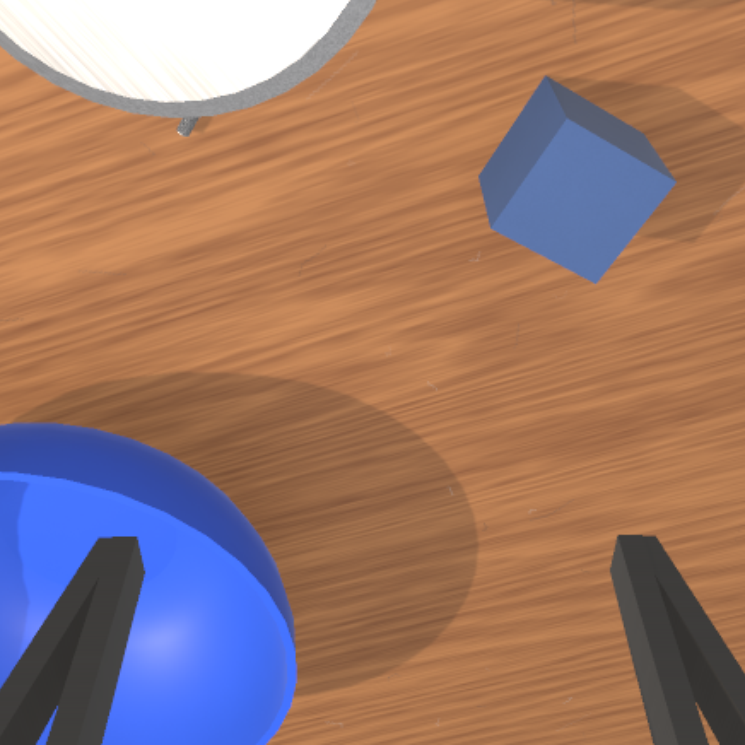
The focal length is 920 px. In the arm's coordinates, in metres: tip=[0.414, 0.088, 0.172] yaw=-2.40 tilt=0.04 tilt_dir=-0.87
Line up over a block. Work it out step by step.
Block: pixel (573, 181)
Where the gripper would land: (376, 75)
Gap right in the picture ≈ 0.050 m
Gap up in the picture ≈ -0.017 m
Picture right, in the arm's axes = (cos(yaw), sin(yaw)) = (cos(-2.40), sin(-2.40)) = (-0.737, -0.675)
Picture up, in the arm's axes = (-sin(yaw), cos(yaw)) = (0.675, -0.737)
Move = gap right × picture right + gap up × picture up = 0.050 × (-0.737, -0.675) + (-0.017) × (0.675, -0.737) = (-0.048, -0.021) m
New position = tip + move = (0.414, 0.088) + (-0.048, -0.021) = (0.366, 0.067) m
Length of the move = √((-0.048)² + (-0.021)²) = 0.052 m
Lined up to begin with (within 0.02 m)? 0.052 ≥ 0.02, so no
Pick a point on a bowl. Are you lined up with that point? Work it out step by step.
Bowl: pixel (12, 556)
Where the gripper would land: (376, 75)
Gap right in the picture ≈ -0.136 m
Gap up in the picture ≈ -0.183 m
Picture right, in the arm's axes = (cos(yaw), sin(yaw)) = (cos(-2.40), sin(-2.40)) = (-0.737, -0.675)
Picture up, in the arm's axes = (-sin(yaw), cos(yaw)) = (0.675, -0.737)
Move = gap right × picture right + gap up × picture up = -0.136 × (-0.737, -0.675) + (-0.183) × (0.675, -0.737) = (-0.023, 0.227) m
New position = tip + move = (0.414, 0.088) + (-0.023, 0.227) = (0.391, 0.315) m
Length of the move = √((-0.023)² + 0.227²) = 0.228 m
Lined up (within 0.02 m)? 0.228 ≥ 0.02, so no
